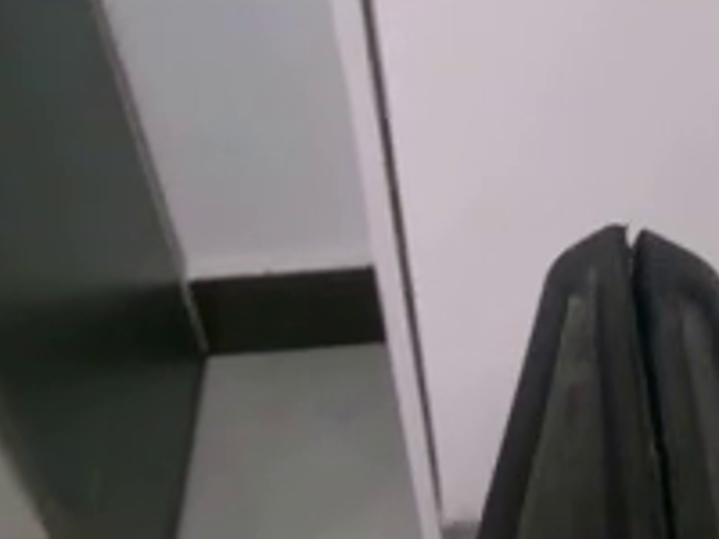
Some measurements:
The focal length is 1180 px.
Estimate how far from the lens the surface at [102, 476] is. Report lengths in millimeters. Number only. 673
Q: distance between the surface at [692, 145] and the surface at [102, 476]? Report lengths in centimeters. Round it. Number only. 39
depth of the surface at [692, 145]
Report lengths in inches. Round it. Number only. 17
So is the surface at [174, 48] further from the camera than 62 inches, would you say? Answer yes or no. no
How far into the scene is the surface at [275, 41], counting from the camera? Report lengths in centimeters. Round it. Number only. 74
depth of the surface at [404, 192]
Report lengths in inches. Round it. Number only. 18
